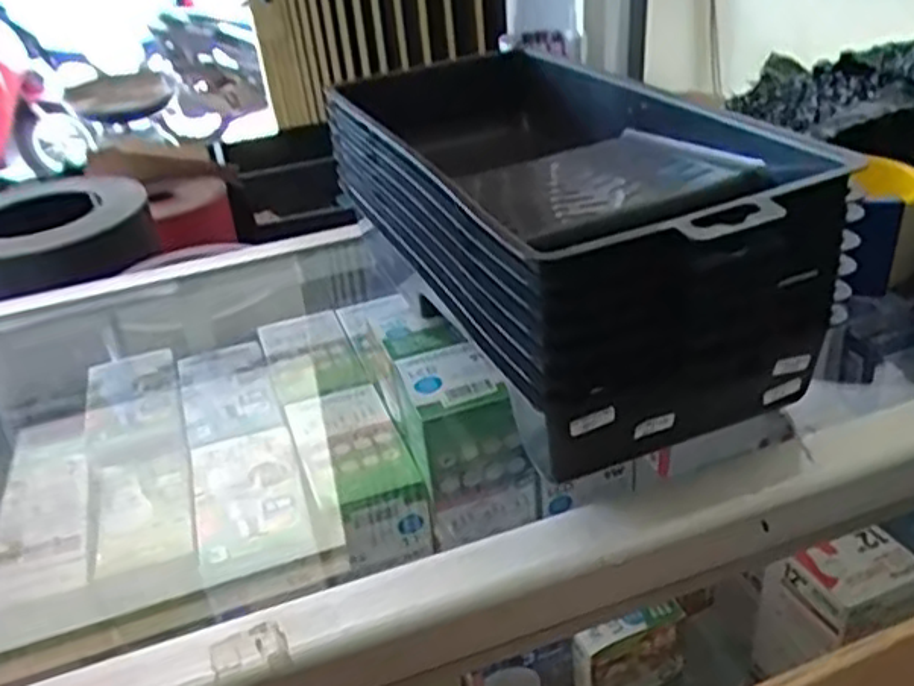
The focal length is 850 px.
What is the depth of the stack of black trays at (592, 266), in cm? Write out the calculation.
Edge pixels: (335, 162), (863, 162)
Actual size: about 30.1 cm
Apparent size = 863 - 335 = 528 px
Depth = focal length * actual size / apparent size = 850 * 30.1 / 528 = 48.5 cm
